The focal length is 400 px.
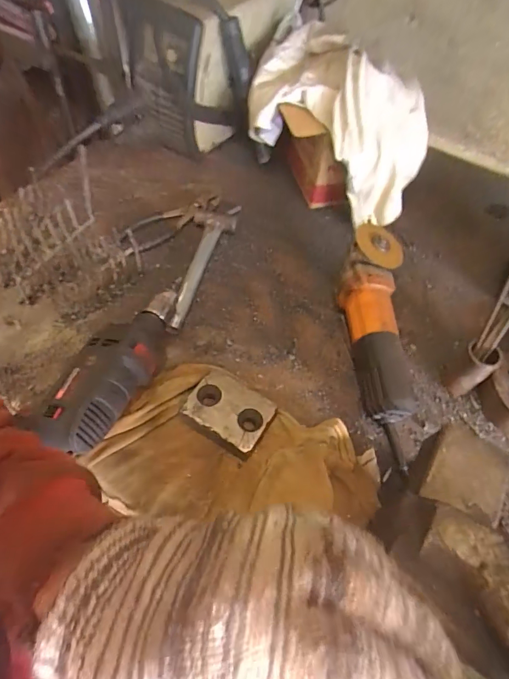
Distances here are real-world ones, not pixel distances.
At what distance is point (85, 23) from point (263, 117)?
0.656 m

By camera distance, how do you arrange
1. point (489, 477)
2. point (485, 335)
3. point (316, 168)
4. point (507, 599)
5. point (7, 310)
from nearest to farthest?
1. point (507, 599)
2. point (489, 477)
3. point (485, 335)
4. point (7, 310)
5. point (316, 168)

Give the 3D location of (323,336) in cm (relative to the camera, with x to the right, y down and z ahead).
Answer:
(10.2, -0.4, 58.4)

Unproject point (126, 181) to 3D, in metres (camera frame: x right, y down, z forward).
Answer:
(-0.228, -0.283, 0.714)

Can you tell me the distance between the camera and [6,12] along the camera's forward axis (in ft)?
3.182

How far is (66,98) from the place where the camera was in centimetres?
114.2

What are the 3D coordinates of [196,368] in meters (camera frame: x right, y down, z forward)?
(-0.077, 0.038, 0.529)

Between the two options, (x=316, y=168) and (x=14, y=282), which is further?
(x=316, y=168)

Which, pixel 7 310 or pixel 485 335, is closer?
pixel 485 335

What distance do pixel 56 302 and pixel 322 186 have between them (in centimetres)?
46.1

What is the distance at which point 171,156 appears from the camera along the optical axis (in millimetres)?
740

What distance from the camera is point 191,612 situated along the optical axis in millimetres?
147

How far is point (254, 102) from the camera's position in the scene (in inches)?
23.98

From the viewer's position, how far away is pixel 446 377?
1.767ft

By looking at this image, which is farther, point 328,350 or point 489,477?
point 328,350

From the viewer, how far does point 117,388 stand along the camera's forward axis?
1.474 feet

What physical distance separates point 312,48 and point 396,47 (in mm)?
242

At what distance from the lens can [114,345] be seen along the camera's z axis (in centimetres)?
47.3

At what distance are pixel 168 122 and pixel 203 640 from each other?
74.2 cm

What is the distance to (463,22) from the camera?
716mm

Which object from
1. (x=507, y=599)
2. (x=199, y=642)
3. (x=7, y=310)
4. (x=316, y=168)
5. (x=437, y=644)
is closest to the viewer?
(x=199, y=642)

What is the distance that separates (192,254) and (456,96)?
2.113ft

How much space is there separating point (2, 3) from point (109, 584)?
4.348ft
